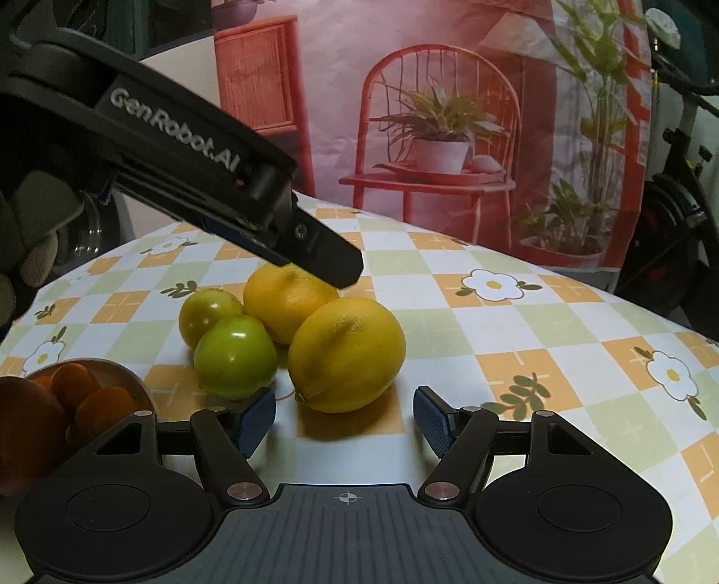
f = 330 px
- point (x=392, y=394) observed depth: 0.18 m.
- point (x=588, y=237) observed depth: 0.81 m.
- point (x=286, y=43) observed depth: 0.57 m.
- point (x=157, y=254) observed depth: 0.38 m.
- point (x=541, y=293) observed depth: 0.26 m.
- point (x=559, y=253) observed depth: 0.86 m.
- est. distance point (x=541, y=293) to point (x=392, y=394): 0.18 m.
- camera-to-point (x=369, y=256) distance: 0.33 m.
